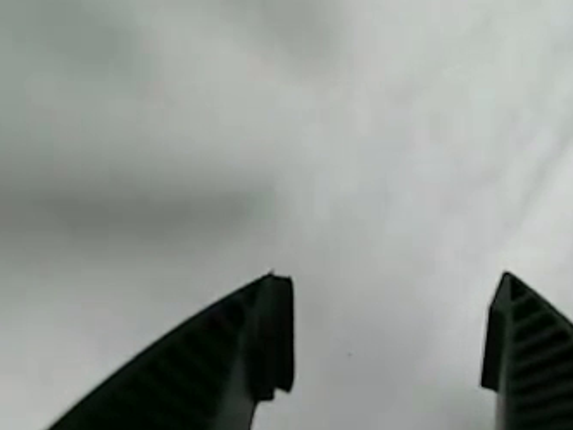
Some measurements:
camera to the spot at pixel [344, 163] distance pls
15.5 cm.
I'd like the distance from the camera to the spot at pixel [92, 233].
16.2 cm.
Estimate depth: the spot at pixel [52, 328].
17.6 cm.
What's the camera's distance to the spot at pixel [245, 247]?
16.6 cm.
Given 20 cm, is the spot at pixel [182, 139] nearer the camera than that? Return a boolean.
True
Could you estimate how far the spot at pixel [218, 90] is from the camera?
14.5 cm.
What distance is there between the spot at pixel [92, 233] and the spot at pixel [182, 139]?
2.9 cm.
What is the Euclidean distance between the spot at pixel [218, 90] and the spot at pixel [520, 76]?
5.7 cm.
